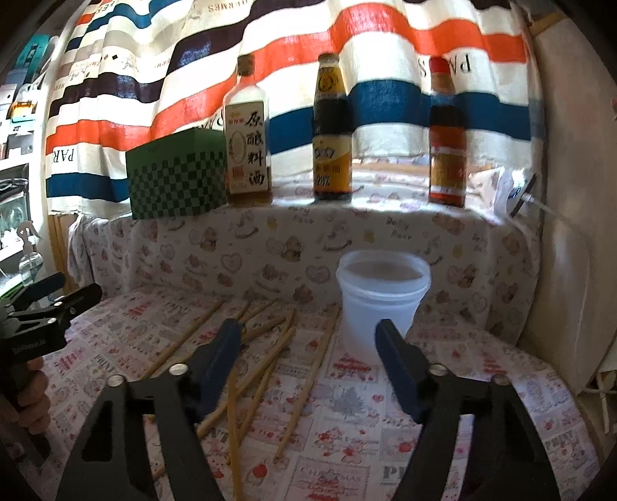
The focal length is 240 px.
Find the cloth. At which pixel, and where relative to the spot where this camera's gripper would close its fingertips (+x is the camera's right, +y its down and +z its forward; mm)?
[347,436], offset (30, 105, 21)

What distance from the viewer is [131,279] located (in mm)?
412

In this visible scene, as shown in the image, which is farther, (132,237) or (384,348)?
(132,237)

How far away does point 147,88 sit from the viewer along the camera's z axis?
346mm

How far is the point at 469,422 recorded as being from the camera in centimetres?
13.6

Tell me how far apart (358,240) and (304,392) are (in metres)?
0.20

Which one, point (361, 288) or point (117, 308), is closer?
point (361, 288)

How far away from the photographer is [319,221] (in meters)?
0.31

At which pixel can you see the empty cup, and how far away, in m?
(382, 305), 0.198 m

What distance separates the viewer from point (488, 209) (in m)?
0.30

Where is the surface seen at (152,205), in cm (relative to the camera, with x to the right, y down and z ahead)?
(-26.1, -9.1, 32.6)

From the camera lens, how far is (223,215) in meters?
0.33

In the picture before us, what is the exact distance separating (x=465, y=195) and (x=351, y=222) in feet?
0.63

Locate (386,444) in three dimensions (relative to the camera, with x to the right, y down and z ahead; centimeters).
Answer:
(6.1, 14.6, 13.8)

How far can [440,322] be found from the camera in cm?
29.1

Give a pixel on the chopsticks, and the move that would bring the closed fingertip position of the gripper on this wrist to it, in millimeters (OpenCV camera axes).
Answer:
(270,358), offset (-43, 72, 112)

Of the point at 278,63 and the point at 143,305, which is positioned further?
the point at 143,305

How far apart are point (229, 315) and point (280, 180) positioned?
0.25 m

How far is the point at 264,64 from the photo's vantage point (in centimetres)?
28.1

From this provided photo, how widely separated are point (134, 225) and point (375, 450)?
1.676 ft
